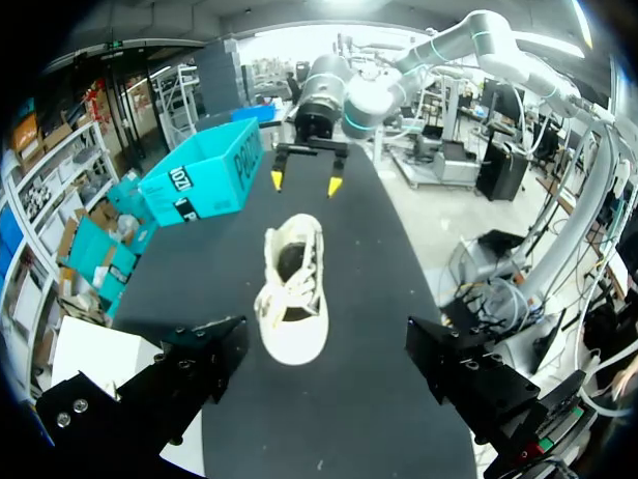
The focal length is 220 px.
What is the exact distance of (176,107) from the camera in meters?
2.713

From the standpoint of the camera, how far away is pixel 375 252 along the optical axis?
407 mm

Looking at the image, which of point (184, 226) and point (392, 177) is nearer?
point (184, 226)

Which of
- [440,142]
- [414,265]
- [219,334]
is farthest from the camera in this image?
[440,142]

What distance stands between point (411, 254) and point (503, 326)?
0.811m

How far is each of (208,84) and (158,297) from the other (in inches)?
71.51

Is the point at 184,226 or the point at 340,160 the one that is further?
the point at 184,226

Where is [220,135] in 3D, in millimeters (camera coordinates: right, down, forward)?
(-391, -411, 731)

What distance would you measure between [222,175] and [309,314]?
1.209 ft

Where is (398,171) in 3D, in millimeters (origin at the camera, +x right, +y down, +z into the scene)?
(822, -713, 2111)

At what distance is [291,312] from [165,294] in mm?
294

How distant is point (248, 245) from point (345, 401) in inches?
13.59

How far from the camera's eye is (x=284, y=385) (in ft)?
0.808

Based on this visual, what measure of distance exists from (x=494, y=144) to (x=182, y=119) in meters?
4.475

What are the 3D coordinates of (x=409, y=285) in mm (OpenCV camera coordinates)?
(155, 79, 348)

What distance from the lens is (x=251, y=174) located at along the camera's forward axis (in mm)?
628

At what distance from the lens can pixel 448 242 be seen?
1.378 meters

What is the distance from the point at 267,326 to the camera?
0.262 metres

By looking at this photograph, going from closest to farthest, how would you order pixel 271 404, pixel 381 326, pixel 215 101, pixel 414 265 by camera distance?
1. pixel 271 404
2. pixel 381 326
3. pixel 414 265
4. pixel 215 101

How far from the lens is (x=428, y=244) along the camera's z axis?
4.505ft

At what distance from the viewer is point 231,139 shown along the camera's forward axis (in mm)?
751

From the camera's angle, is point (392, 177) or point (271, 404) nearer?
point (271, 404)

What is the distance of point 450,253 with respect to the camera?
1.297 meters
